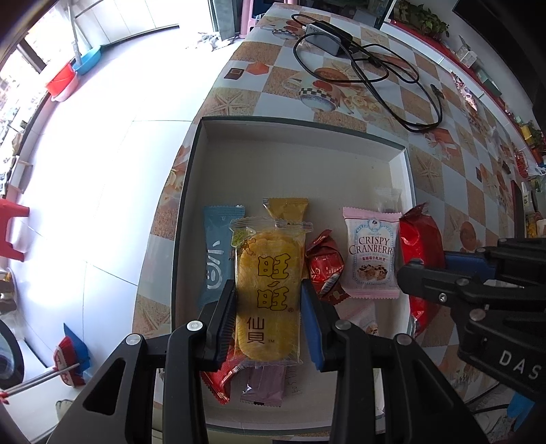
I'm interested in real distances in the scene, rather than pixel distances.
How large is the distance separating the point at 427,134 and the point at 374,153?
0.136m

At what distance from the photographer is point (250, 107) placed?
0.681 feet

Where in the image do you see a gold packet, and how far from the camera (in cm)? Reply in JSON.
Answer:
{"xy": [286, 206], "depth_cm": 17.8}

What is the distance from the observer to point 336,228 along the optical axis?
7.47 inches

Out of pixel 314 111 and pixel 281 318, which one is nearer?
pixel 281 318

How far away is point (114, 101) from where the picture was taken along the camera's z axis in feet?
2.745

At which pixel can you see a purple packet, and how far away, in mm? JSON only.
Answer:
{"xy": [262, 386], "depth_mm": 152}

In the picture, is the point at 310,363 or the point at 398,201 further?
the point at 398,201

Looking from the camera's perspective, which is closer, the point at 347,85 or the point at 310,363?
the point at 310,363

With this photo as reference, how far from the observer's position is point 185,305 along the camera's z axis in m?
0.167

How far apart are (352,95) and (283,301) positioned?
0.875 ft

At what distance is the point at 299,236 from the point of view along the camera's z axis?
4.67 inches

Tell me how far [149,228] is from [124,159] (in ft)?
1.299

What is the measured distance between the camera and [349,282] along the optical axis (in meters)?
0.173

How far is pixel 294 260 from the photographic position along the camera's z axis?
0.113 metres

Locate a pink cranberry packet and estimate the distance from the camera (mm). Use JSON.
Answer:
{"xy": [372, 252], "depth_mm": 164}

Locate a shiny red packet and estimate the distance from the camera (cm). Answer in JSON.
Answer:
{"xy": [418, 239], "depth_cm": 9.5}

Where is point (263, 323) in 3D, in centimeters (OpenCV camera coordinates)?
(-0.3, 5.1, 11.0)

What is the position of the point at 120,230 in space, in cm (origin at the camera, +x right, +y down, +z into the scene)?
(-64.0, -1.2, 74.5)

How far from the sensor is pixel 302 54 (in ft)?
0.752

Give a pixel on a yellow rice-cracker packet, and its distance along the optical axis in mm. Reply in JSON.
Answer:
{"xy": [266, 273], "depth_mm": 112}

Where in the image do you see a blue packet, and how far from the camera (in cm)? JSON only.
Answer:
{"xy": [218, 246], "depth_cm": 16.8}

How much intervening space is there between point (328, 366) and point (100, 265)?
1025 millimetres
